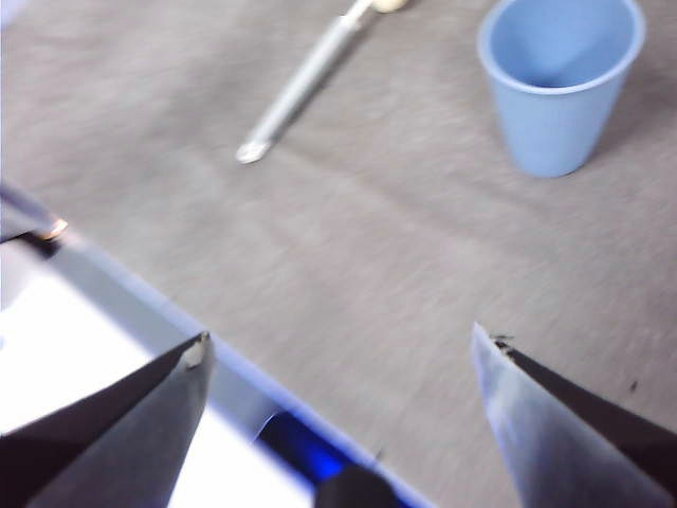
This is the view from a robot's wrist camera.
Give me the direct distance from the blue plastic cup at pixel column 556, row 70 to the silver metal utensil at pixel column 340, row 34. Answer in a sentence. The Euclidean distance from the blue plastic cup at pixel column 556, row 70 to the silver metal utensil at pixel column 340, row 34 measures 211 millimetres.
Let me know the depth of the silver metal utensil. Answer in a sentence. Relative to the camera, the silver metal utensil sits at a depth of 447 millimetres.
